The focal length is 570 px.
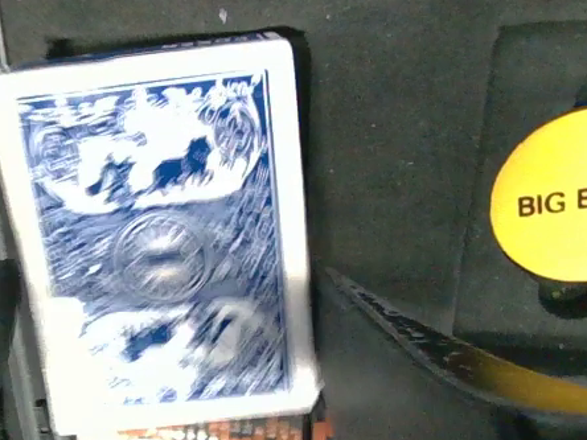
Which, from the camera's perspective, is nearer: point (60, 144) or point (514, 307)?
point (60, 144)

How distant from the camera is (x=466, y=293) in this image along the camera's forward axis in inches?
6.75

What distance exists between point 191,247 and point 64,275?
2.9cm

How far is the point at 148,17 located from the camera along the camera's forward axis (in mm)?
132

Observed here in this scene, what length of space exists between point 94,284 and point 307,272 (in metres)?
0.05

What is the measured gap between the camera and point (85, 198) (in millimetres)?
117

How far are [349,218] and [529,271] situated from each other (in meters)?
0.06

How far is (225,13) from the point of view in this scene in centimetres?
13.1

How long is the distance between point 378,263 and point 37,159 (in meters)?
0.09

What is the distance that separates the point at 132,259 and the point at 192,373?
3.1cm

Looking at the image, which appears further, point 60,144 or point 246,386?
point 246,386

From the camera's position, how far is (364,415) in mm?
103

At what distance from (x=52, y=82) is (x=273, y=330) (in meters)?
0.07

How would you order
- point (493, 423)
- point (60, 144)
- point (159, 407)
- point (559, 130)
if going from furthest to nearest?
point (559, 130), point (159, 407), point (60, 144), point (493, 423)

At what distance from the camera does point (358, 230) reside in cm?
15.2

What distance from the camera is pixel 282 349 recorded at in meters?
0.14

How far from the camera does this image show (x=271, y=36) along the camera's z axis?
0.409 feet

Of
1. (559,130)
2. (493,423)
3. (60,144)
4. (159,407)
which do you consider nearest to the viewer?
(493,423)

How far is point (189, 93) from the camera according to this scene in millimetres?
115

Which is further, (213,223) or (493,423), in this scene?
(213,223)

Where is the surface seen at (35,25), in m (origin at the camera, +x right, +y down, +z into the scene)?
(-0.065, -0.049, 0.134)

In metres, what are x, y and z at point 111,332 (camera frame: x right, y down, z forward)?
(-0.042, 0.026, 0.127)

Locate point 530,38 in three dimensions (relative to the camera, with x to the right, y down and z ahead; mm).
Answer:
(54, -42, 143)
